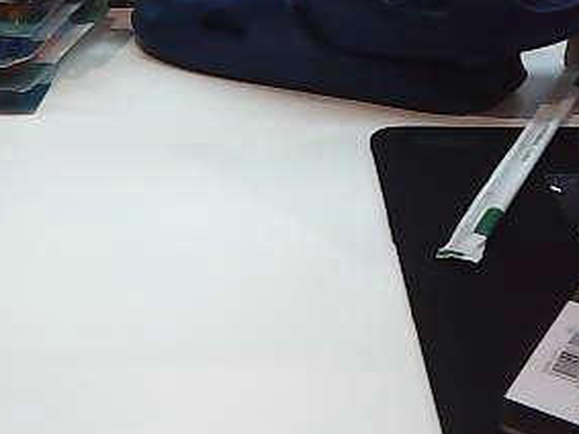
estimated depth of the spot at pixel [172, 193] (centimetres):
47.4
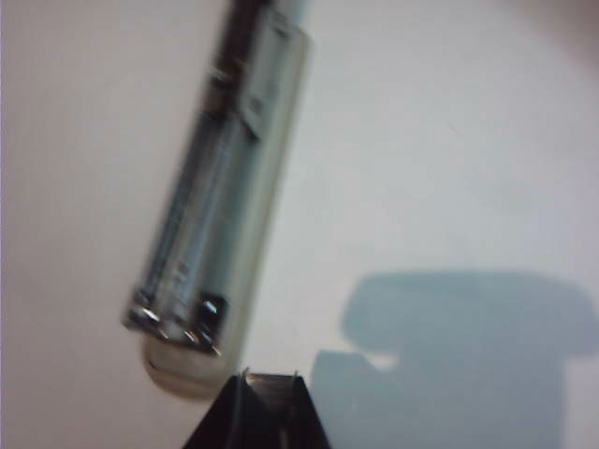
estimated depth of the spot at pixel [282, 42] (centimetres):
18.7
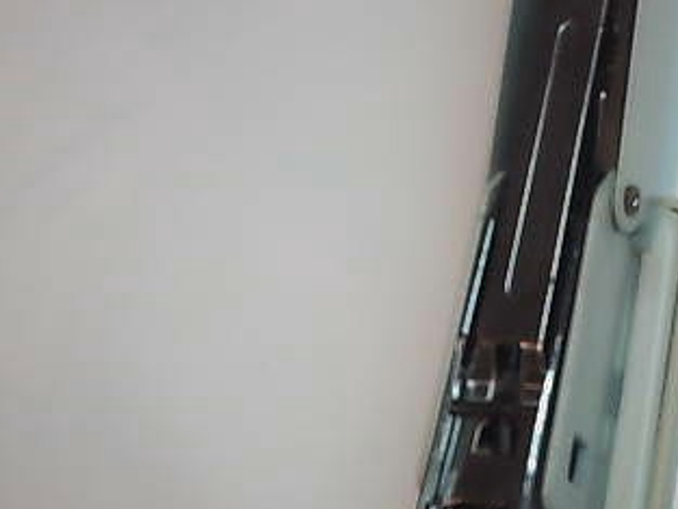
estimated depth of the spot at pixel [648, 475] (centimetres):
13.6
